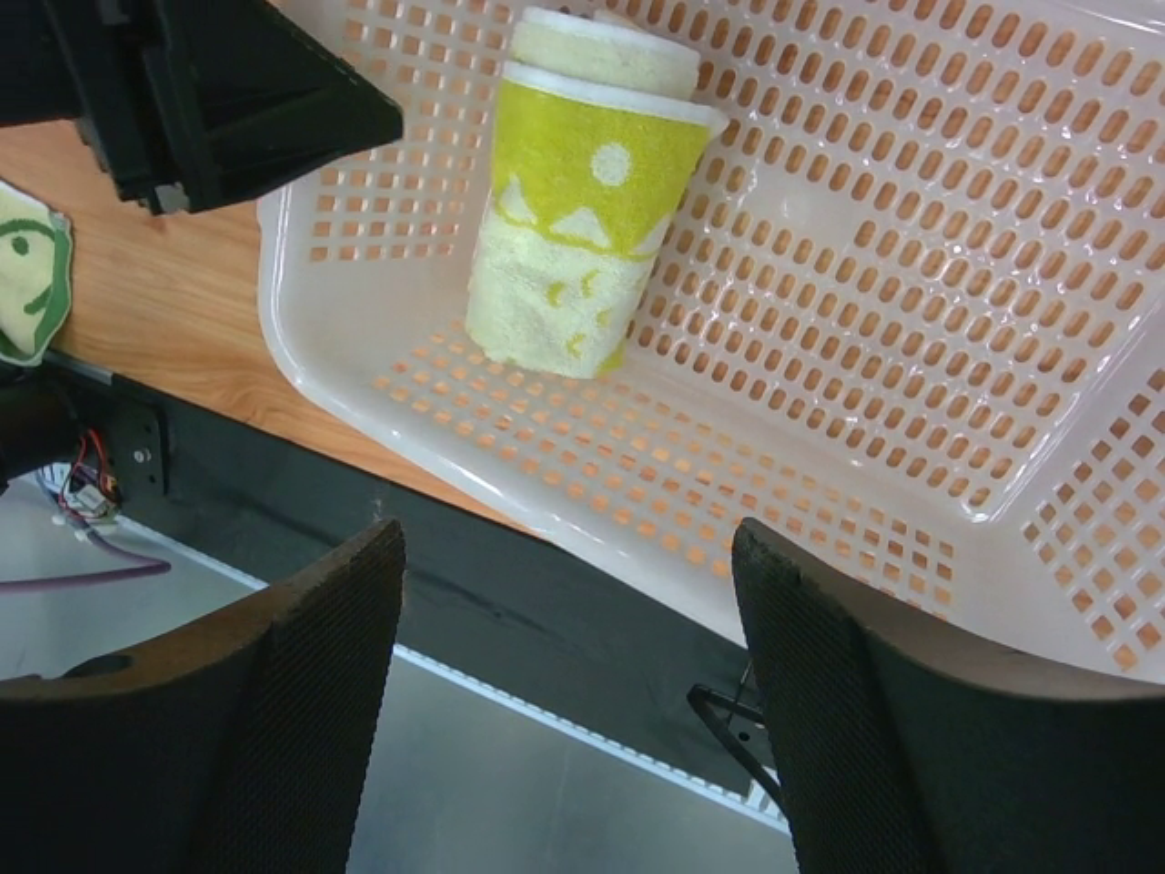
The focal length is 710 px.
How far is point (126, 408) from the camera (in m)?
0.484
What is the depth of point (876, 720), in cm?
7.9
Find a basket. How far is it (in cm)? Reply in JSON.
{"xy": [896, 359], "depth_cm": 29.9}
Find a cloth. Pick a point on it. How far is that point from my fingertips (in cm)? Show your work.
Where the fingertips would meet: pixel (569, 530), depth ~ 14.9 cm
Cloth: pixel (33, 235), depth ~ 46.2 cm
Ahead = object depth - fingertip depth = 46.2 - 14.9 = 31.3 cm
Right of the fingertips ~ -35.8 cm
Down from the fingertips ~ -15.2 cm
Total distance = sqrt(ahead**2 + right**2 + down**2) = sqrt(31.3**2 + (-35.8)**2 + (-15.2)**2) = 49.9 cm
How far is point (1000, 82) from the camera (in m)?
0.253
